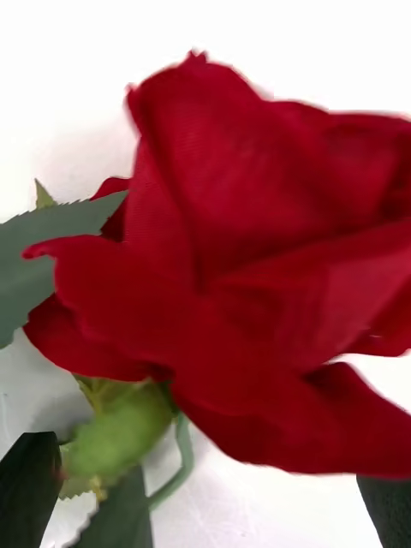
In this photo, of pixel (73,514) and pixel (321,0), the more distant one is pixel (73,514).
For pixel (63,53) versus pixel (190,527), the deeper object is pixel (190,527).
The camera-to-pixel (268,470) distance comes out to 4.9 inches.
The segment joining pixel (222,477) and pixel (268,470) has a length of 0.7 inches.
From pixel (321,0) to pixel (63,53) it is 3.1 inches.
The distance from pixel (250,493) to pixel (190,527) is 1.1 inches.
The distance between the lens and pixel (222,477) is 5.0 inches.
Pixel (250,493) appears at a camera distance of 5.0 inches.
